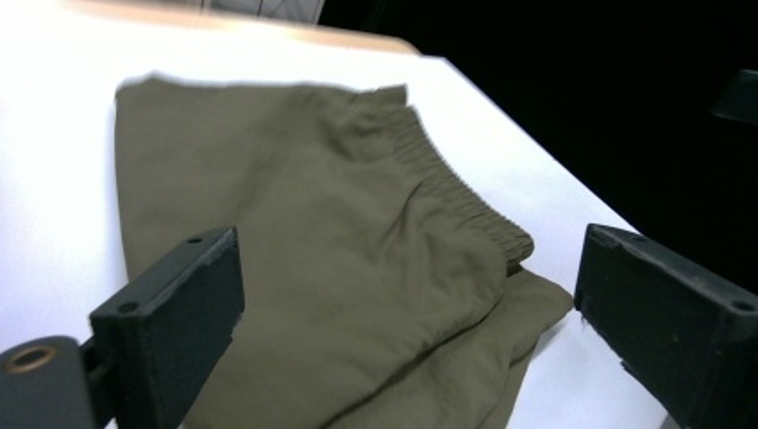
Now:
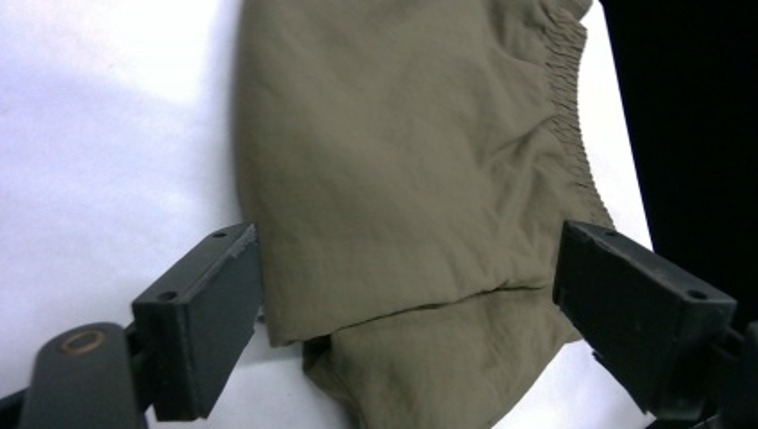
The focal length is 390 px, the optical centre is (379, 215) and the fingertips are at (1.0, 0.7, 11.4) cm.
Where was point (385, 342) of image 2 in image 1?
out of view
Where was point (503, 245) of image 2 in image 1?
[416, 314]
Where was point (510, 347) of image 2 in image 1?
[456, 393]
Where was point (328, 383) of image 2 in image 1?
out of view
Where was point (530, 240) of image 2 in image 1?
[446, 291]
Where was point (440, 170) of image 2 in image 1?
[337, 290]
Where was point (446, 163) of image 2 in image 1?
[339, 282]
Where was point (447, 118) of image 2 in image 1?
[326, 248]
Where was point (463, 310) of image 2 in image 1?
[406, 385]
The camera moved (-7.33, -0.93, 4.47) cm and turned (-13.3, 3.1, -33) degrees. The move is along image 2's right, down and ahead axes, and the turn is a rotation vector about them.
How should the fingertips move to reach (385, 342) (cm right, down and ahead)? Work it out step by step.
Match in image 1: out of view, so can't triangulate
Depth ~ 11.9 cm
Right of the camera = (x - centre x) * depth / focal length = (385 - 379) * 11.9 / 390 = 0.2 cm
Down from the camera = (y - centre y) * depth / focal length = (342 - 215) * 11.9 / 390 = 3.9 cm
From the fingertips = (right, down, depth) - fingertips = (0.2, 3.9, 11.9) - (1.0, 0.7, 11.4) = (-0.8, 3.2, 0.5) cm
Would the fingertips close on that exact spot? no
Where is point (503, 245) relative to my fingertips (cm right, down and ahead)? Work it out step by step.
Match in image 1: (416, 314)
Lens distortion: small
Without the rotation = (416, 314) rotated by (13.3, -3.1, 33) degrees = (362, 224)
Shift in x = 362 - 503 = -141 px
Pixels from centre = 362 - 379 = -17 px
Depth = (focal length * move right - pixels from centre * move ahead) / shift = (390 * (-7.33) - (-17) * 4.47) / (-141) = (-2858.7 - (-75.99)) / (-141) = -2782.71 / (-141) = 19.7 cm
Right of the camera = (x - centre x) * depth / focal length = (503 - 379) * 19.7 / 390 = 6.3 cm
Down from the camera = (y - centre y) * depth / focal length = (245 - 215) * 19.7 / 390 = 1.5 cm
From the fingertips = (right, down, depth) - fingertips = (6.3, 1.5, 19.7) - (1.0, 0.7, 11.4) = (5.3, 0.8, 8.3) cm
Would the fingertips close on that exact spot? no
